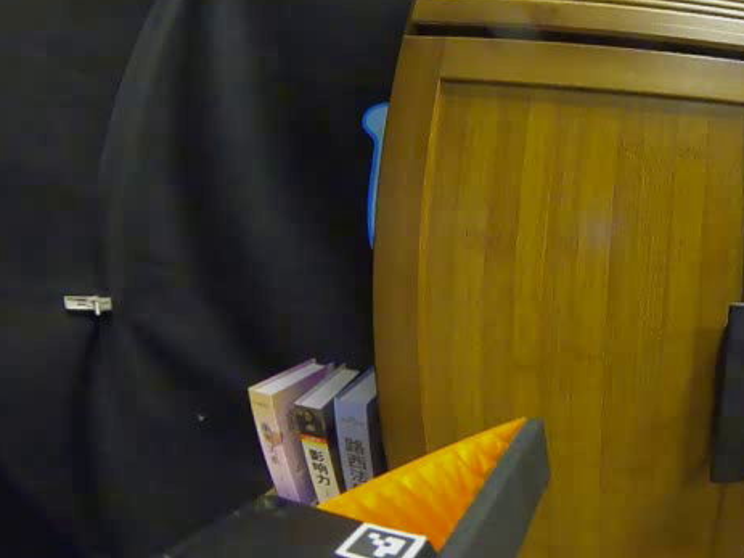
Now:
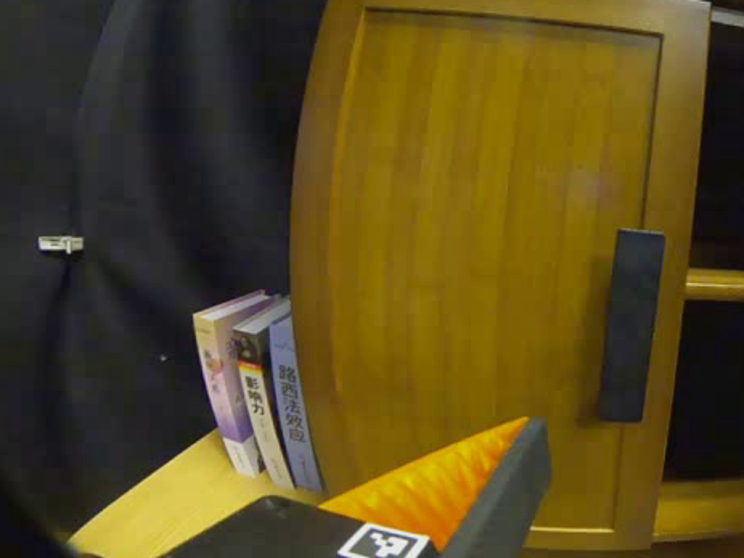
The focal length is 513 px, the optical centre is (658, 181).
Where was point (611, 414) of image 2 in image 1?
[720, 476]
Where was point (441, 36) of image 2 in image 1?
[525, 109]
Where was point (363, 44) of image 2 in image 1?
[442, 116]
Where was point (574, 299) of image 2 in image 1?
[679, 371]
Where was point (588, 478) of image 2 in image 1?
[690, 532]
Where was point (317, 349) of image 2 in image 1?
[407, 430]
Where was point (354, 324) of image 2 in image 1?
[448, 406]
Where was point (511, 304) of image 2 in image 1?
[616, 379]
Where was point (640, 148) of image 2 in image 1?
[738, 219]
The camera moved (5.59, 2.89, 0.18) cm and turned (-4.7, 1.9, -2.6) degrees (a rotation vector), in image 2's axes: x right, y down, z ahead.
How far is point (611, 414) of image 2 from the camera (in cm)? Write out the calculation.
In image 1: (720, 476)
Lens distortion: too large to triangulate
Estimated depth ≈ 31.7 cm
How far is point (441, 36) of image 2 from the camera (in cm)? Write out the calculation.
In image 1: (525, 109)
Lens distortion: too large to triangulate
Estimated depth ≈ 32.7 cm
